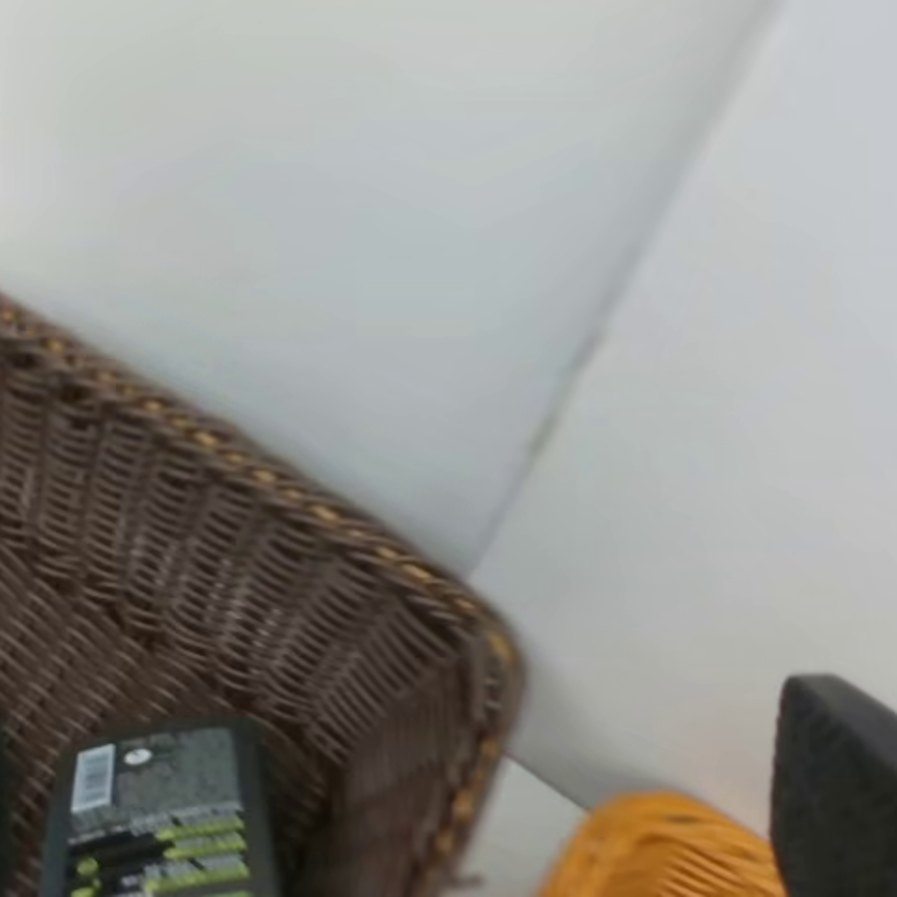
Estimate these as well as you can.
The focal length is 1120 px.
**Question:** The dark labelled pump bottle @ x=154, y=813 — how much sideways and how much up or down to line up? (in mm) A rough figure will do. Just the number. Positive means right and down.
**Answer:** [-63, +155]

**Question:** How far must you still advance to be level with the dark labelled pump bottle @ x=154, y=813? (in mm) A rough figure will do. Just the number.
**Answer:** 175

